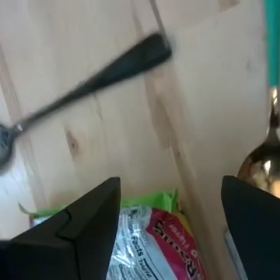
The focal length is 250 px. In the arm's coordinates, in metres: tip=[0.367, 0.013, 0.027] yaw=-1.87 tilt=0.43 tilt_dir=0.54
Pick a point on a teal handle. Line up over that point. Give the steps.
Teal handle: at (279, 166)
Where the gripper would land: (189, 169)
Error right in the image ≈ 0.046 m
Error up in the image ≈ 0.006 m
Image right, in the arm's axes = (cos(yaw), sin(yaw)) = (cos(-1.87), sin(-1.87)) = (-0.295, -0.956)
Image up, in the arm's axes = (-sin(yaw), cos(yaw)) = (0.956, -0.295)
Move = error right × image right + error up × image up = 0.046 × (-0.295, -0.956) + 0.006 × (0.956, -0.295) = (-0.008, -0.046) m
Goal = tip + move = (0.367, 0.013) + (-0.008, -0.046) = (0.359, -0.033) m
Distance to move = √((-0.008)² + (-0.046)²) = 0.047 m
Already lined up (within 0.02 m)? 0.047 ≥ 0.02, so no
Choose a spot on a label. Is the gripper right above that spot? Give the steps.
Label: at (147, 234)
Where the gripper would land: (189, 169)
Error right in the image ≈ -0.014 m
Error up in the image ≈ -0.026 m
Image right, in the arm's axes = (cos(yaw), sin(yaw)) = (cos(-1.87), sin(-1.87)) = (-0.295, -0.956)
Image up, in the arm's axes = (-sin(yaw), cos(yaw)) = (0.956, -0.295)
Move = error right × image right + error up × image up = -0.014 × (-0.295, -0.956) + (-0.026) × (0.956, -0.295) = (-0.021, 0.021) m
Goal = tip + move = (0.367, 0.013) + (-0.021, 0.021) = (0.346, 0.034) m
Distance to move = √((-0.021)² + 0.021²) = 0.030 m
Lined up (within 0.02 m)? 0.030 ≥ 0.02, so no
